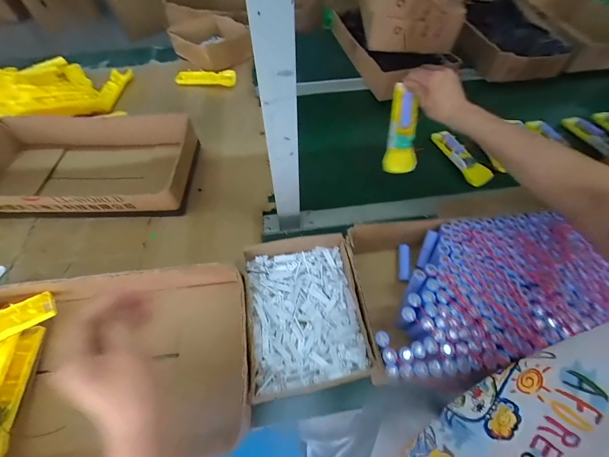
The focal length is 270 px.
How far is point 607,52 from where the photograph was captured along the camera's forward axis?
669 millimetres

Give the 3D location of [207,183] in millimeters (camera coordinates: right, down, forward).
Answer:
(-207, -96, 579)

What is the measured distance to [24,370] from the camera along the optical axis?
1.234 feet

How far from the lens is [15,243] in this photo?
1.619ft

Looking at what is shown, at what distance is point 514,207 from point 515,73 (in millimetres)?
440

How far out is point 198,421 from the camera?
38.0 cm

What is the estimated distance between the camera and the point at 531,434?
8.36 inches

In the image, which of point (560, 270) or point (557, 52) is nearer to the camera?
point (560, 270)

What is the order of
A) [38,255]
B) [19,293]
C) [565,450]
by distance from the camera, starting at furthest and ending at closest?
[38,255]
[19,293]
[565,450]

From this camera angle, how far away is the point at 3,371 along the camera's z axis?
0.352m

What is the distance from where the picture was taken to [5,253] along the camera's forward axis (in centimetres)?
48.4

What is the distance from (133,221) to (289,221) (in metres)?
0.302

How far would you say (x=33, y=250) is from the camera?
48.7 centimetres

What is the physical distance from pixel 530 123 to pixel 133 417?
85.6 centimetres

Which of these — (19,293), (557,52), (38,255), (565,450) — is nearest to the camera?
(565,450)

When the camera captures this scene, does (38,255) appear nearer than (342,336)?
No

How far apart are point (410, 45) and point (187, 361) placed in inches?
30.91

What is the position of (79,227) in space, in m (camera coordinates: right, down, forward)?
(-0.422, -0.001, 0.512)

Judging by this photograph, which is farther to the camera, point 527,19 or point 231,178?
point 527,19

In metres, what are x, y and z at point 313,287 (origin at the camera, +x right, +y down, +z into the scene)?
(0.015, 0.096, 0.443)

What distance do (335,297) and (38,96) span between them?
79.4 centimetres

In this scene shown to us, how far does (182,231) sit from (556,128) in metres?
0.839

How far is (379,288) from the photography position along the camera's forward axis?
0.467m
